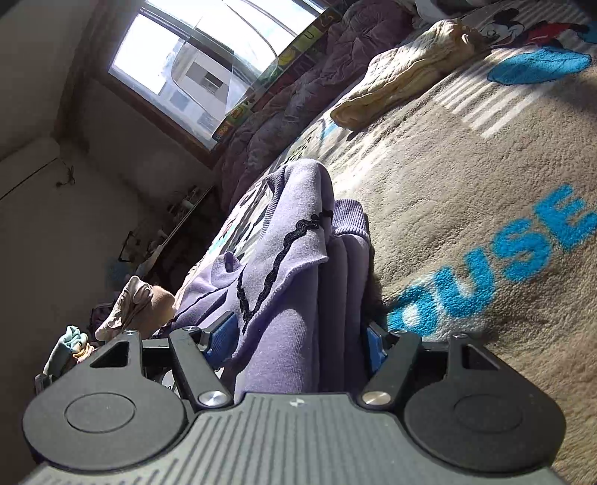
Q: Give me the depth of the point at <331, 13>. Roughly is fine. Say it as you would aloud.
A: one hundred fourteen centimetres
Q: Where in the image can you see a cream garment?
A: <403, 78>
